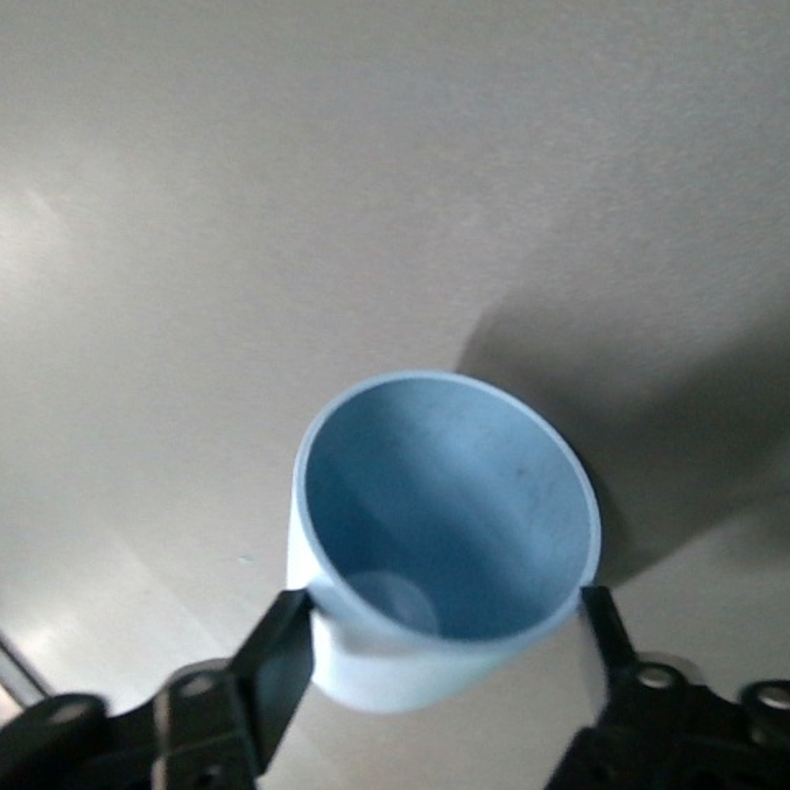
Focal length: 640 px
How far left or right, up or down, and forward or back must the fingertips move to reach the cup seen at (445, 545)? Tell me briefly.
It needs 0.003 meters to the left, 0.015 meters up and 0.035 meters forward.
